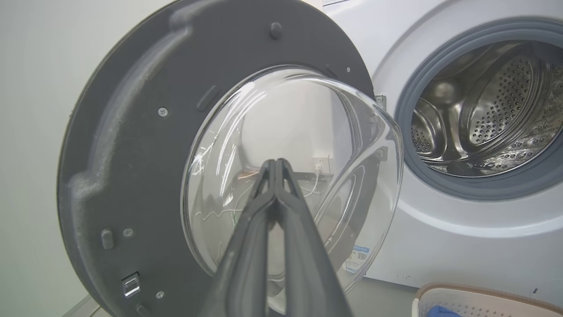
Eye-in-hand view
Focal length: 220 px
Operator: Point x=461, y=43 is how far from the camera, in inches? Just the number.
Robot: 14.5
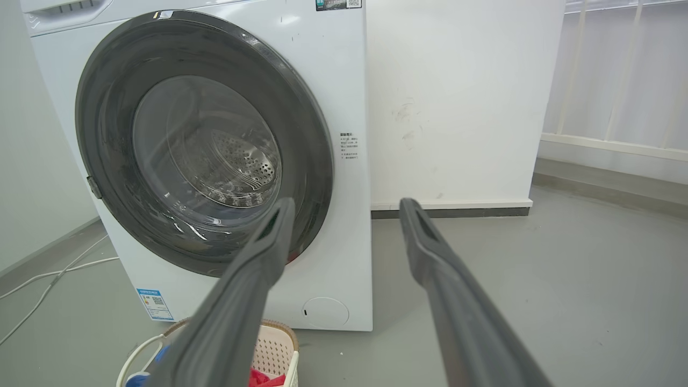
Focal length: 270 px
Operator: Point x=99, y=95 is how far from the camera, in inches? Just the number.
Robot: 17.3
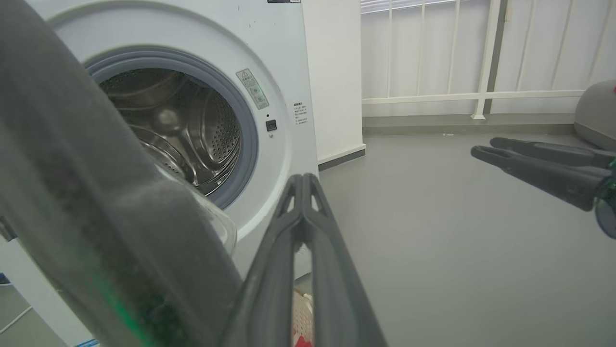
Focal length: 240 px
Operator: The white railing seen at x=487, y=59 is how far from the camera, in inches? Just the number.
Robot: 55.5
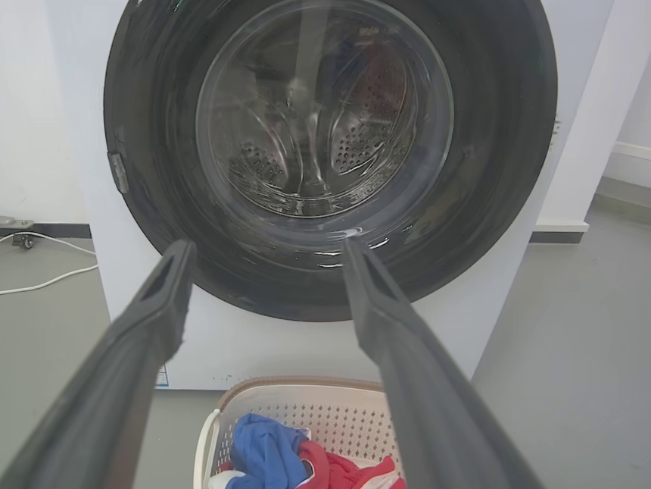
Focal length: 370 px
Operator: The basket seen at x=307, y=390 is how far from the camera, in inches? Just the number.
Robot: 21.9
